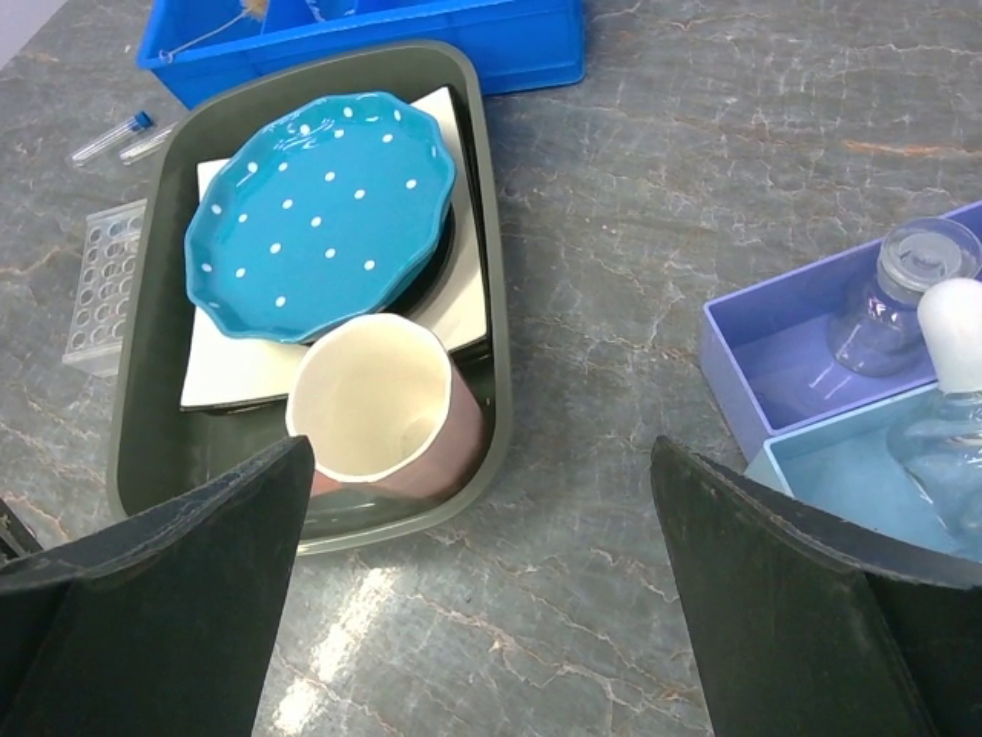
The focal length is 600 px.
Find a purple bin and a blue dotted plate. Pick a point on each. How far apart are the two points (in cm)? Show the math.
Purple bin: at (775, 376), depth ≈ 34.5 cm
Blue dotted plate: at (318, 221), depth ≈ 40.5 cm
Offset in the image plane ≈ 30.0 cm
Depth offset = 40.5 − 34.5 = 6.0 cm
Distance = √(offset in the image plane² + depth offset²) = √(30.0² + 6.0²) = 30.6 cm
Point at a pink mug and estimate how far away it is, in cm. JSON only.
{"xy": [384, 406], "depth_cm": 35.0}
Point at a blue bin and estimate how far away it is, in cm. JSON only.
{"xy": [523, 45], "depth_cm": 42.8}
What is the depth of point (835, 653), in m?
0.072
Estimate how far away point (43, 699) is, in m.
0.061
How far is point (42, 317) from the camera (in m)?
0.511
